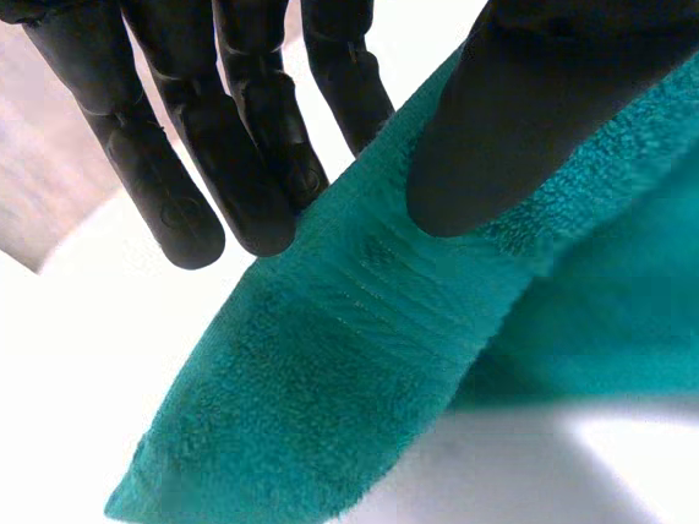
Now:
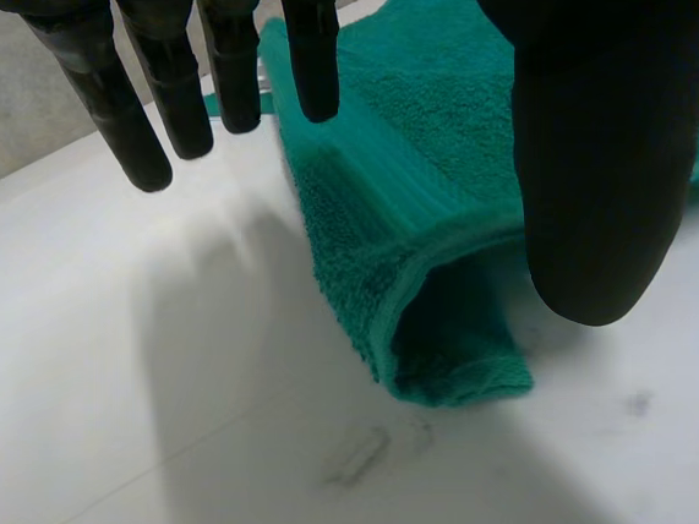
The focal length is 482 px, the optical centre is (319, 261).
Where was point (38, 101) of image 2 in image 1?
[88, 175]
